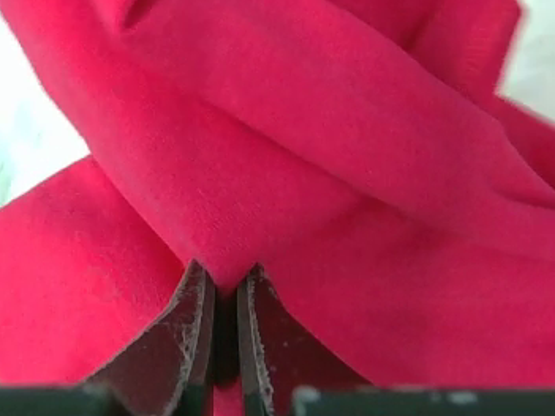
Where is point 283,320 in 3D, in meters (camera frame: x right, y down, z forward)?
(0.001, 0.019, 0.106)

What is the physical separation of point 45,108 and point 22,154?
0.151 ft

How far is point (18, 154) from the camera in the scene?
54.2 centimetres

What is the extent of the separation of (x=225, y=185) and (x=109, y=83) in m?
0.037

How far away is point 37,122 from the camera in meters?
0.543

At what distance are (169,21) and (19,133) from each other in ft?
1.483

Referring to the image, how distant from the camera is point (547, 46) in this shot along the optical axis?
1.485 feet

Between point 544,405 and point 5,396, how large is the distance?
30 mm

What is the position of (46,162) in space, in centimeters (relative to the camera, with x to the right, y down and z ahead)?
(-20.5, -4.1, 53.4)

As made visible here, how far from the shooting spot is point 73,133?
531mm

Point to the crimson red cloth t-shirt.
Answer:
[286, 124]

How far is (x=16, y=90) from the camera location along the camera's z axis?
21.80 inches

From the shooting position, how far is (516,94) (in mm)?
451

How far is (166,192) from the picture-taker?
0.141 m

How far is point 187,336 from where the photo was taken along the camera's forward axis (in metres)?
0.097
